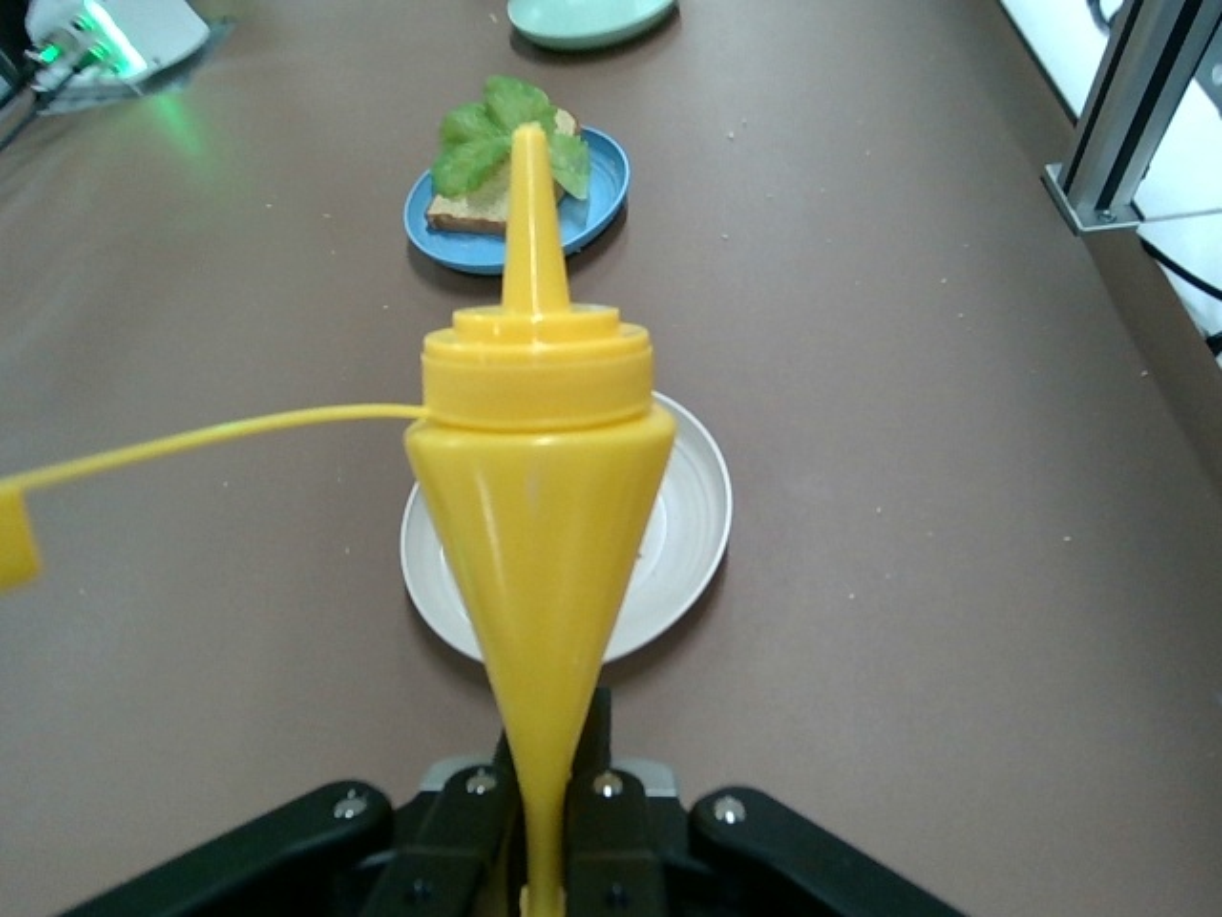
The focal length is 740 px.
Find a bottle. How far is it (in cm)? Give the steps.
Position in the image: (541, 447)
Edges: (424, 495), (637, 545)
Size in pixels = sqrt((637 - 424)**2 + (545 - 495)**2) = 219 px
Actual size ~ 3.5 cm
Distance = focal length * actual size / size in pixels = 740 * 3.5 / 219 = 11.8 cm
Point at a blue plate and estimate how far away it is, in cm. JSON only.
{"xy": [472, 253], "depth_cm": 62.0}
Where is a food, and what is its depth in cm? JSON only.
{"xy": [468, 172], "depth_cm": 63.3}
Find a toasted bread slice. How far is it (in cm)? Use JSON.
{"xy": [482, 211], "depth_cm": 62.7}
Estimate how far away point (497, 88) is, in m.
0.641
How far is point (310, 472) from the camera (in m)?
0.519
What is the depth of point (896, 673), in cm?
37.6
